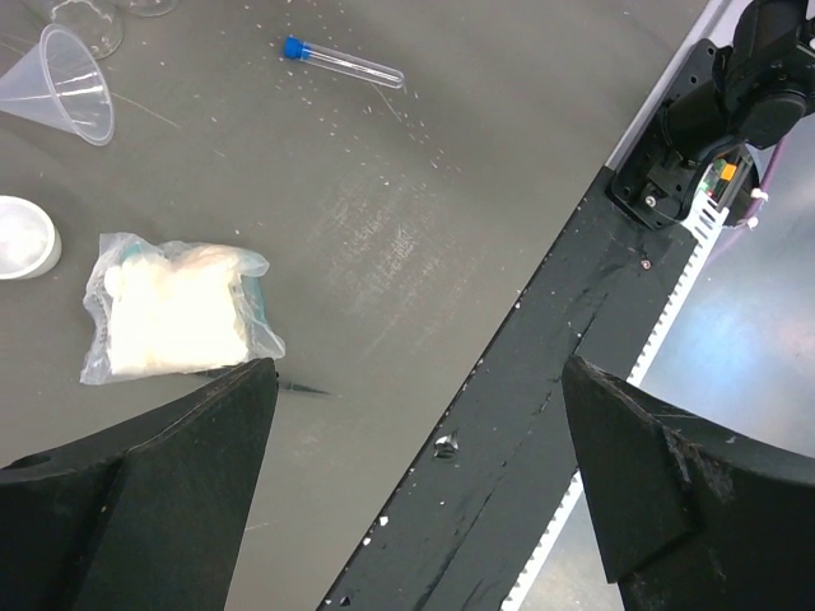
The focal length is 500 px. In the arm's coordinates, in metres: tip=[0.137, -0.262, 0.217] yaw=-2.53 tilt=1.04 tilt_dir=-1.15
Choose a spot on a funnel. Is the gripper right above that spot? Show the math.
Funnel: at (55, 88)
Where the gripper would land: (333, 375)
Gap right in the image: about -0.160 m
Gap up in the image: about 0.154 m
Image right, in the arm's axes = (cos(yaw), sin(yaw)) = (cos(-2.53), sin(-2.53)) = (-0.819, -0.574)
Image up, in the arm's axes = (-sin(yaw), cos(yaw)) = (0.574, -0.819)
Move = gap right * image right + gap up * image up = -0.160 * (-0.819, -0.574) + 0.154 * (0.574, -0.819) = (0.219, -0.034) m
New position = tip + move = (0.137, -0.262) + (0.219, -0.034) = (0.356, -0.296) m
Length of the move = sqrt(0.219^2 + (-0.034)^2) = 0.222 m
Lined up (within 0.02 m)? 0.222 >= 0.02, so no
